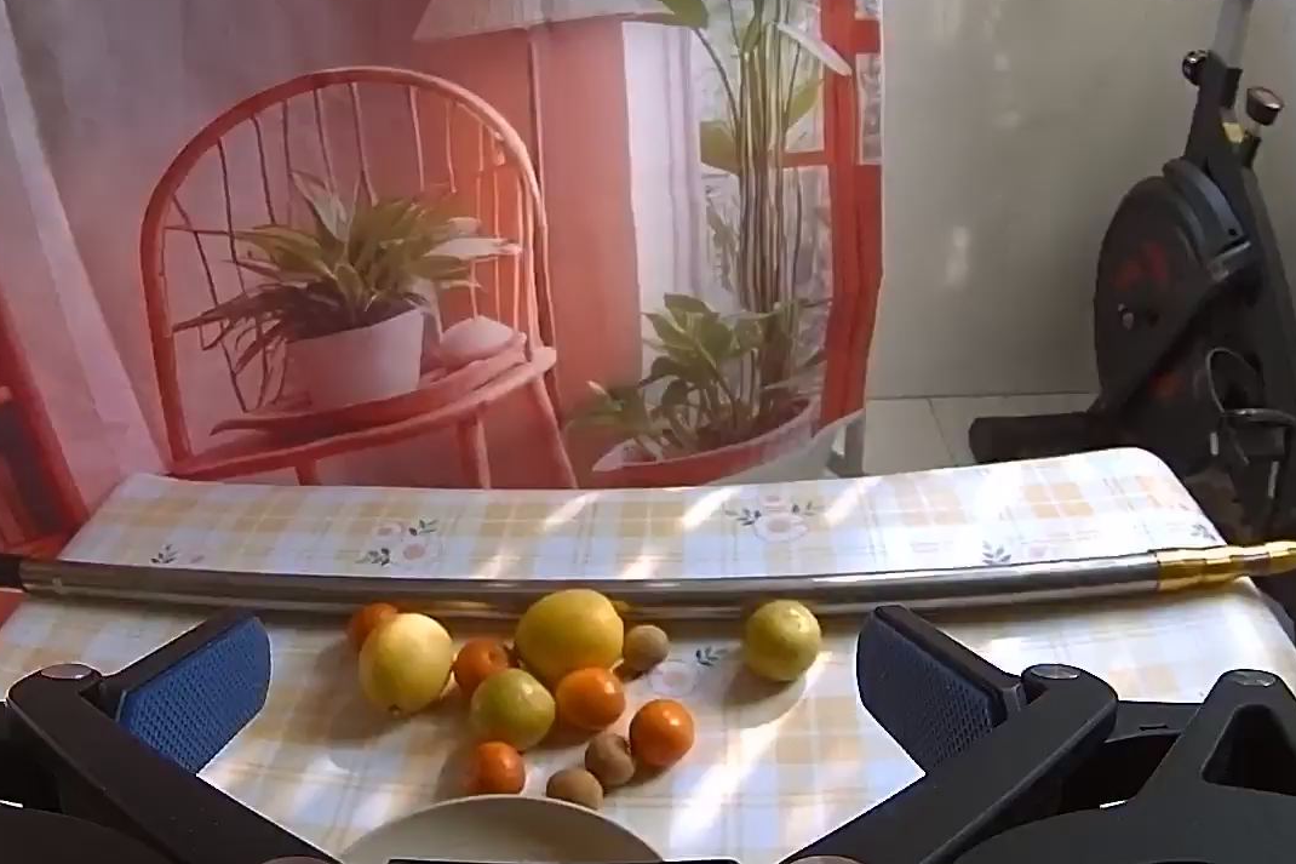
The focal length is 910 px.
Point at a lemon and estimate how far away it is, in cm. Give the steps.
Position in the image: (574, 629)
Edge pixels: (517, 651), (621, 617)
Size in pixels = sqrt((621 - 517)^2 + (651 - 617)^2) = 109 px
True size ≈ 6.4 cm
Depth = focal length * true size / size in pixels = 910 * 6.4 / 109 = 53.4 cm
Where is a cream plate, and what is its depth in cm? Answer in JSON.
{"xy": [546, 831], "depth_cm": 41.7}
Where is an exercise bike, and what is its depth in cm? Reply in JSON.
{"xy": [1206, 313], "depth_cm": 101.8}
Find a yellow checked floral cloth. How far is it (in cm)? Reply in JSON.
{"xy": [783, 766], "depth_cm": 45.5}
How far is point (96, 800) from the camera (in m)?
0.067
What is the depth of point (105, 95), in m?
0.669
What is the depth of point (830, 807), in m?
0.427
